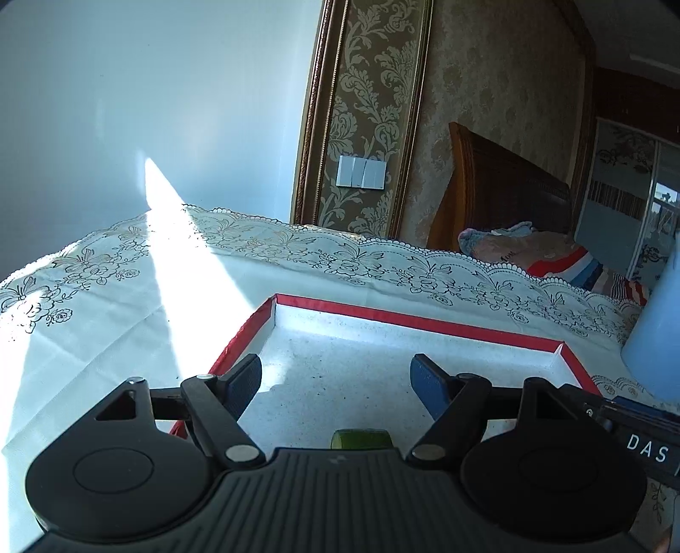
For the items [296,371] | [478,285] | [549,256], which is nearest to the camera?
[296,371]

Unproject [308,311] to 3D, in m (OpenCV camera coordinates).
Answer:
(-0.025, 0.026, 0.291)

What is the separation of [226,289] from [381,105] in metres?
0.764

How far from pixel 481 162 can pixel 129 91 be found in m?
1.236

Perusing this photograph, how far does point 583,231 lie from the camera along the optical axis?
2.666 metres

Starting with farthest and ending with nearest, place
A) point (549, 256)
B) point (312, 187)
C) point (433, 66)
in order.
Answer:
point (549, 256) > point (433, 66) > point (312, 187)

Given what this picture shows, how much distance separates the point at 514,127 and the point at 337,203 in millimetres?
1181

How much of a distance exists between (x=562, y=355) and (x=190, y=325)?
0.383m

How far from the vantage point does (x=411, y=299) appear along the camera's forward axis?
0.399 m

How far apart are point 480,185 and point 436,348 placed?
1073 millimetres

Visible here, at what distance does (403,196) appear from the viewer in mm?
1091

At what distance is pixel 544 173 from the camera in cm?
164.2

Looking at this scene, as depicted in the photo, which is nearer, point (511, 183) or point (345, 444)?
point (345, 444)

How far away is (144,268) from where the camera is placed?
360 millimetres

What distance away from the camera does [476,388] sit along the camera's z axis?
0.090 metres

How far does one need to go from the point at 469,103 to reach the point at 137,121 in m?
1.203

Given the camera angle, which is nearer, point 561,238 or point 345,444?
point 345,444

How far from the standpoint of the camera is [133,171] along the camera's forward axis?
0.629m

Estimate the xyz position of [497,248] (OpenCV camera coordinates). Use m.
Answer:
(0.570, -0.122, 1.024)

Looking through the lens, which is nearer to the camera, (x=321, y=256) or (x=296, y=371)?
(x=296, y=371)

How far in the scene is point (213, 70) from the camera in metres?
0.613

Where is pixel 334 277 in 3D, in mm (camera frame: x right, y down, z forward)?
(-2, -8, 425)

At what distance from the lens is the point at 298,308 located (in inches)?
11.42
